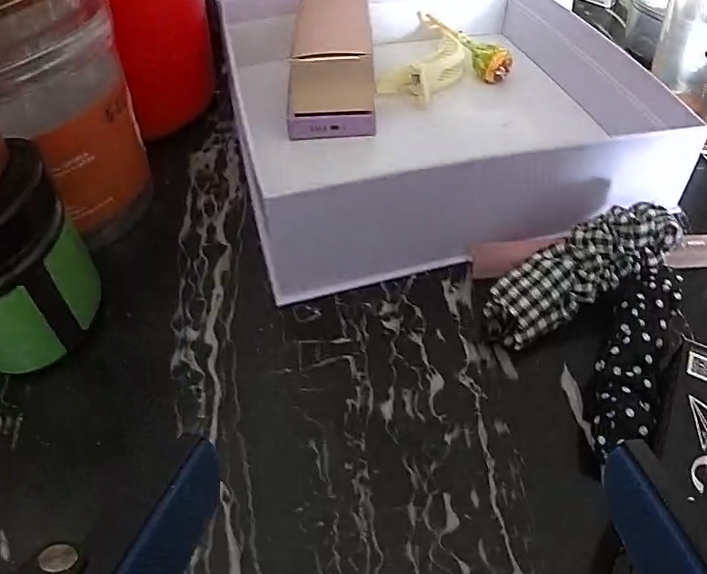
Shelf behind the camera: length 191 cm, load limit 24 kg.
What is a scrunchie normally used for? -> Tying back hair
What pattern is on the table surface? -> It is black with white and grey marble-like veins.
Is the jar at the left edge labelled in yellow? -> No, the black jar at the left edge has a green label.
Pick the farther one: point (405, 497) or point (168, 102). Use a full sentence. -> Depth comparison of point (405, 497) and point (168, 102): the farther is point (168, 102).
So how far away from us is point (568, 99) in this picture? Give it in cm. Round it. Use a full sentence. -> The z-distance from the camera to point (568, 99) is 34 cm.
The red cylindrical canister @ (142, 7) or the green-labelled black jar @ (14, 293): which one is farther away from the camera? Use a full sentence. -> Of the pair the red cylindrical canister @ (142, 7) and the green-labelled black jar @ (14, 293), the one farther out is the red cylindrical canister.
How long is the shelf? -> 191 cm
